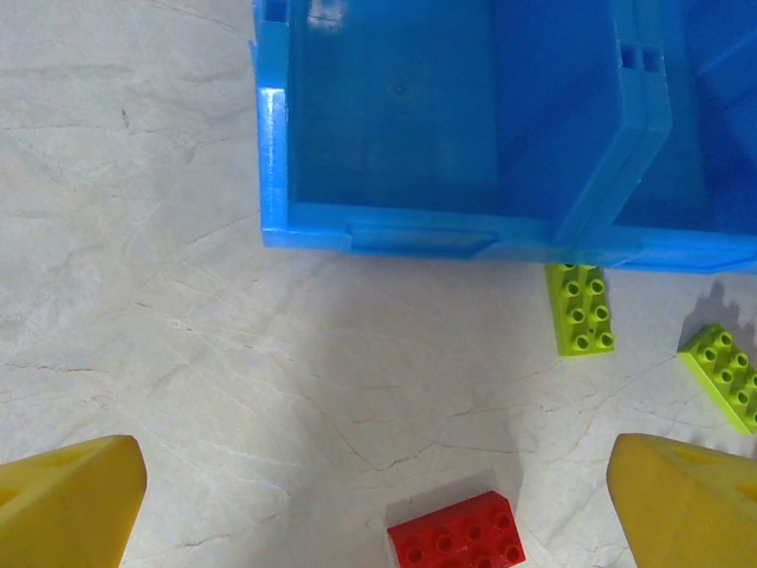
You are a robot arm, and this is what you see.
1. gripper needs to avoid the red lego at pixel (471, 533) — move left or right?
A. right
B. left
B
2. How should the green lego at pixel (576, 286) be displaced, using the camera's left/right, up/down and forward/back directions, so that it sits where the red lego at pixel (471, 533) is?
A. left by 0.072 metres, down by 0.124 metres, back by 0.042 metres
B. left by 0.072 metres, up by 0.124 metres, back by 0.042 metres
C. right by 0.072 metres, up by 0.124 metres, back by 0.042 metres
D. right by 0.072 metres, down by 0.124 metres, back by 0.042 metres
A
